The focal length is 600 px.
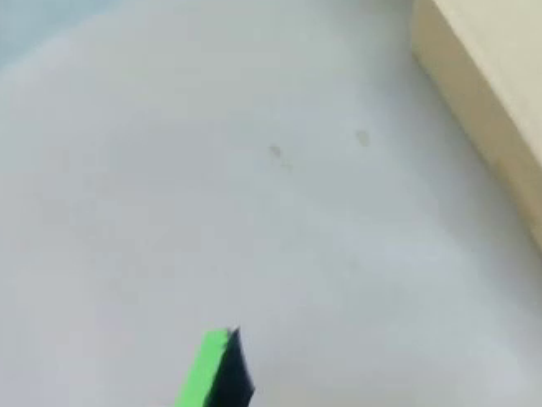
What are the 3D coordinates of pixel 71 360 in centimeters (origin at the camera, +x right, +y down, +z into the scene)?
(-13.7, 10.6, 38.4)

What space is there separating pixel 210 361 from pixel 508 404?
11.08 inches

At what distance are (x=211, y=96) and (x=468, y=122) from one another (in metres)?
0.174

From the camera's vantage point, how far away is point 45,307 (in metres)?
0.394

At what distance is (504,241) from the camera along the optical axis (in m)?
0.363

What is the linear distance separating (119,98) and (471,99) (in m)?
0.244

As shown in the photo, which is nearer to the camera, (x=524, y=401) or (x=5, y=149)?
(x=524, y=401)

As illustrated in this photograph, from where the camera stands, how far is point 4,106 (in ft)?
1.413

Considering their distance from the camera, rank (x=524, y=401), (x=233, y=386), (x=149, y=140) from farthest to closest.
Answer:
(x=149, y=140) → (x=524, y=401) → (x=233, y=386)

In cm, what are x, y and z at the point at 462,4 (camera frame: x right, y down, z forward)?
(9.8, -10.3, 28.7)

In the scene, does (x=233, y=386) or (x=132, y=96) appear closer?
(x=233, y=386)

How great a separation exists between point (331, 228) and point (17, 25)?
52.77 inches

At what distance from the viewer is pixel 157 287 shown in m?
0.387

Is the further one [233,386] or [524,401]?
[524,401]

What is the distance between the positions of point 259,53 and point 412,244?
16.8 centimetres

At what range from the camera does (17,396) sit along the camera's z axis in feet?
1.258

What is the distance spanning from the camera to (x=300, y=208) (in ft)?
1.262

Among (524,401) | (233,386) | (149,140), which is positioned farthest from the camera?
(149,140)

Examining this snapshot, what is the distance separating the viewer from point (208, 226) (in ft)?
1.280

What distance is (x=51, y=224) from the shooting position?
1.330ft

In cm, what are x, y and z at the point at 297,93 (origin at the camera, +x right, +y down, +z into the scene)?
(1.7, -7.4, 40.0)

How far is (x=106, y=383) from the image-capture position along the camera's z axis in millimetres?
378
